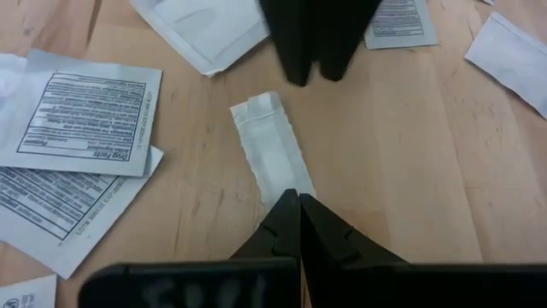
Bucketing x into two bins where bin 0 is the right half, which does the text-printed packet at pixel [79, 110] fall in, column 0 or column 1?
column 1
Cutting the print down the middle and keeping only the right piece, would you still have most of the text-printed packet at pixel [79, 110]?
no
